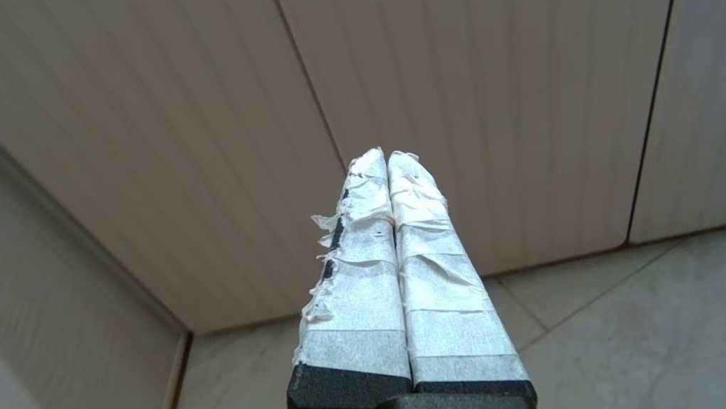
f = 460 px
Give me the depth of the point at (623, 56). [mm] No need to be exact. 554 mm
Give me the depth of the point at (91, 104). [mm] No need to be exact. 522 mm
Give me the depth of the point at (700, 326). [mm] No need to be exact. 744 mm
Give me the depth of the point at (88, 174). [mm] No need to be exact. 597 mm
